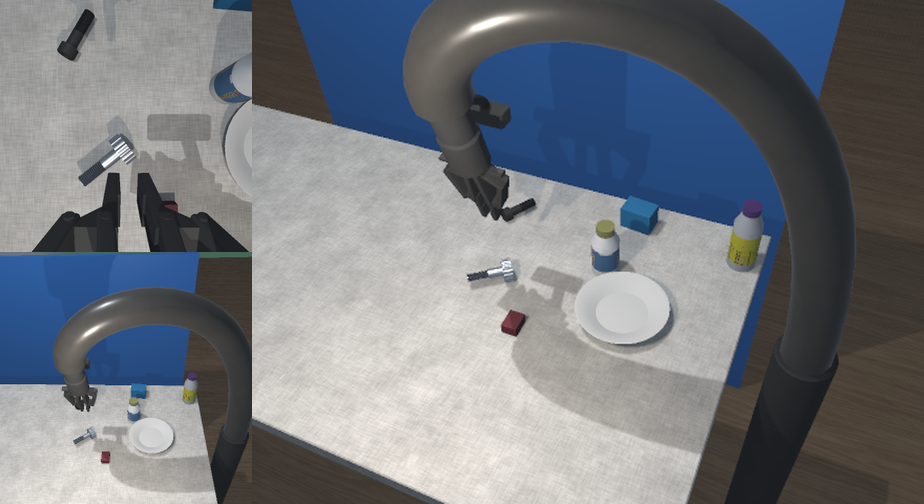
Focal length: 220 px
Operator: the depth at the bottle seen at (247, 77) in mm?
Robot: 222
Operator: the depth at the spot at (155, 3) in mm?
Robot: 299
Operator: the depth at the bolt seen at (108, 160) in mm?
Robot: 261
